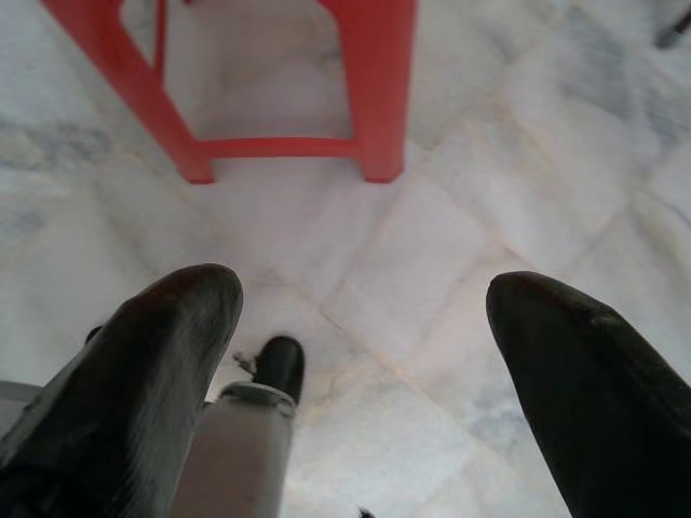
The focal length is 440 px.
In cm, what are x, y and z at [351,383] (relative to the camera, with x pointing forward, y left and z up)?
(62.8, -1.5, -18.9)

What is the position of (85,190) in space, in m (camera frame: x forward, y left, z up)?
(0.659, 0.390, 0.097)

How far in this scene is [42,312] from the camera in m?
0.646

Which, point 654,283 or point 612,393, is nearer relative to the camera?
point 612,393

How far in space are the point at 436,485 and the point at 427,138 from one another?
50.9 cm

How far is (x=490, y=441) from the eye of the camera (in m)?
0.617

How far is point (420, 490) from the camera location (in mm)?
614

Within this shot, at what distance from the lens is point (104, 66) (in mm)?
365

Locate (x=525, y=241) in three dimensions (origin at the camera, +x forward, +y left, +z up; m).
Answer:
(0.642, -0.275, 0.019)

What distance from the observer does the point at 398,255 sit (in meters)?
0.641

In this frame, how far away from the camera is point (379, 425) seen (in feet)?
2.041

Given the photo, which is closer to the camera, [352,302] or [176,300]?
[176,300]

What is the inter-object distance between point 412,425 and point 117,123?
0.638 metres

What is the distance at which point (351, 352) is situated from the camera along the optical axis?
631 millimetres

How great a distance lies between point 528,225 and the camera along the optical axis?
0.644 m

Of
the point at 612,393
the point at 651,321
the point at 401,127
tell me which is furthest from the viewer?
the point at 651,321

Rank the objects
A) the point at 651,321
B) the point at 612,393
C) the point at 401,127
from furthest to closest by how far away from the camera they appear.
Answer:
1. the point at 651,321
2. the point at 401,127
3. the point at 612,393

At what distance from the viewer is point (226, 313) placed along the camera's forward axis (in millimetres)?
97

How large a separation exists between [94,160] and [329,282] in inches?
16.03

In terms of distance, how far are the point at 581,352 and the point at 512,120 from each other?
666 millimetres

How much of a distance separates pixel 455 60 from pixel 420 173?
186 mm

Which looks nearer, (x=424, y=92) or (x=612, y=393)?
(x=612, y=393)

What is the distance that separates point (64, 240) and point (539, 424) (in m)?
0.735
